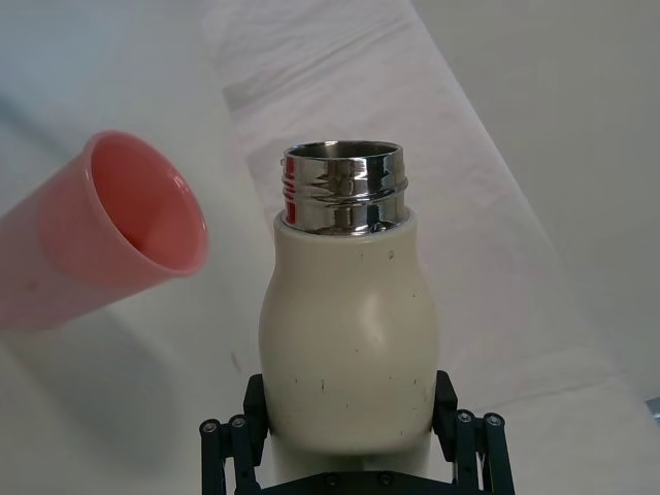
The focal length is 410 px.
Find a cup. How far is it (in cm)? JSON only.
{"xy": [125, 242], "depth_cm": 14.3}
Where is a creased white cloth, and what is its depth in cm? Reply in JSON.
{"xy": [312, 69], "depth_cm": 63.0}
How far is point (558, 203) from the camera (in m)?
0.712
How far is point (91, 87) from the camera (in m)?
0.311
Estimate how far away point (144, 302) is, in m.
0.261
